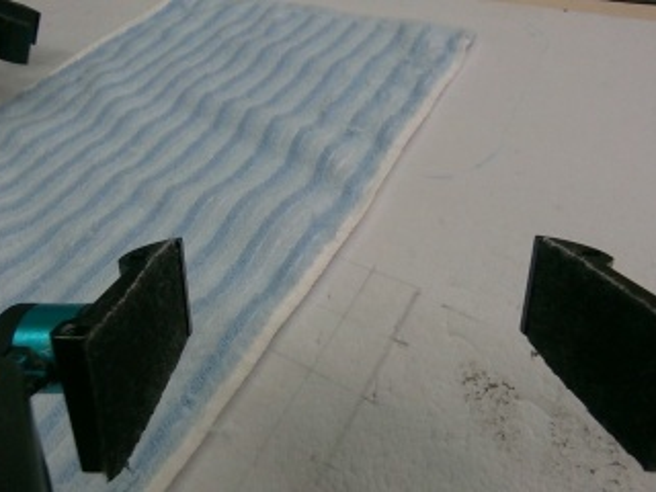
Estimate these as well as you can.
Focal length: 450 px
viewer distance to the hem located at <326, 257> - 18.6 cm
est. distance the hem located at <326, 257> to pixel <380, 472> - 8.4 cm
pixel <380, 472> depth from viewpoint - 13.2 cm
